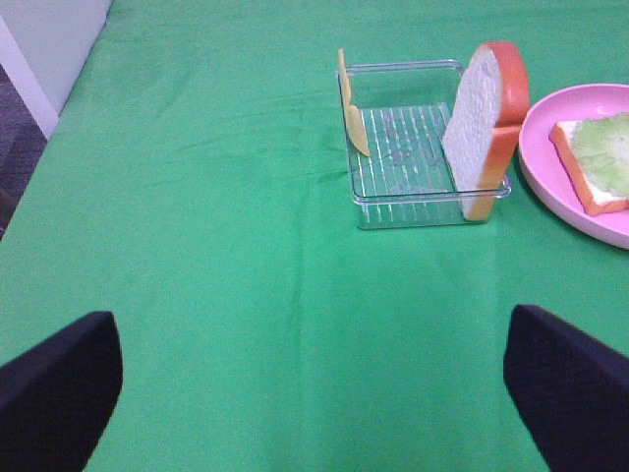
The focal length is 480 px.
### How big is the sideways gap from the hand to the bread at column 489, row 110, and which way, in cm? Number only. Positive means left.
-14.0

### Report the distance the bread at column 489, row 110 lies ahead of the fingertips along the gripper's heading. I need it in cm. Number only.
27.4

